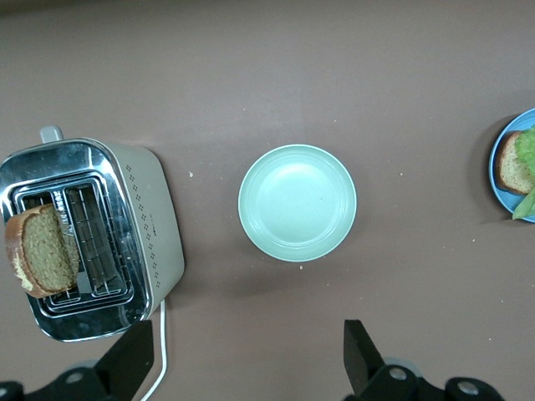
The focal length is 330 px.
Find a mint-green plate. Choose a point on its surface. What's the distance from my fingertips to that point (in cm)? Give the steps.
Where the fingertips would meet: at (249, 326), depth: about 16.4 cm
Mint-green plate: at (298, 194), depth: about 55.8 cm
Ahead = object depth - fingertip depth = 55.8 - 16.4 = 39.4 cm
Right of the fingertips: about 5.8 cm
Down from the fingertips: about -7.9 cm
Straight-line distance = sqrt(ahead^2 + right^2 + down^2) = sqrt(39.4^2 + 5.8^2 + (-7.9)^2) = 40.6 cm
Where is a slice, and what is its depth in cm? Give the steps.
Position in the image: (45, 266)
Edge pixels: (24, 212), (58, 291)
Size in the image = sqrt((58 - 24)^2 + (291 - 212)^2) = 86 px
Actual size: about 10.0 cm
Depth = focal length * actual size / size in the image = 330 * 10.0 / 86 = 38.4 cm
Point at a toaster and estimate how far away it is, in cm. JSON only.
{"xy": [106, 188], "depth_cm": 38.0}
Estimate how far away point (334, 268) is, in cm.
57.9
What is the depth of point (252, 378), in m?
0.60
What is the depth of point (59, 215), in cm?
38.5
